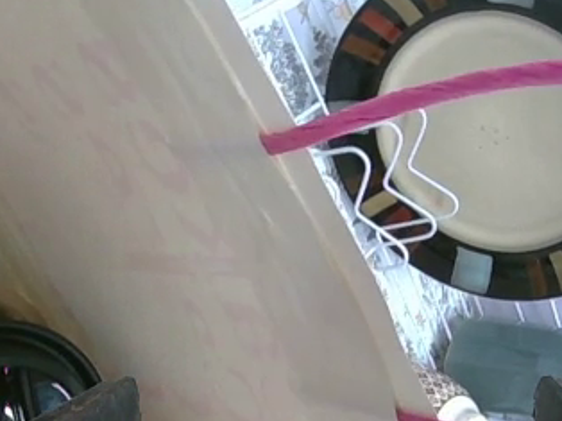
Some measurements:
For point (x=289, y=187) versus point (x=417, y=142), closer to the camera is point (x=289, y=187).
From point (x=417, y=137) to point (x=237, y=416) it is twenty-eight centimetres.
The scene depth at point (x=289, y=260) is seventeen centimetres.
Looking through the camera, point (x=417, y=137) is about forty-six centimetres away.
The scene depth at point (x=475, y=412) is forty-eight centimetres.
Point (x=267, y=117) has a depth from the camera of fifteen centimetres.
In this image, the depth of point (x=237, y=416) is roughly twenty-two centimetres.
Straight-line distance, point (x=267, y=117) to point (x=289, y=260): four centimetres.
